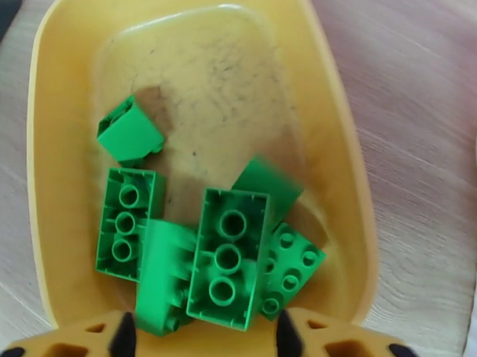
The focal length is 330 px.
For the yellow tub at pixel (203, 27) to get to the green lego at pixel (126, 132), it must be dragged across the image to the left.
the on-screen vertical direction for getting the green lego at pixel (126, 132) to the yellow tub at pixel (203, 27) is up
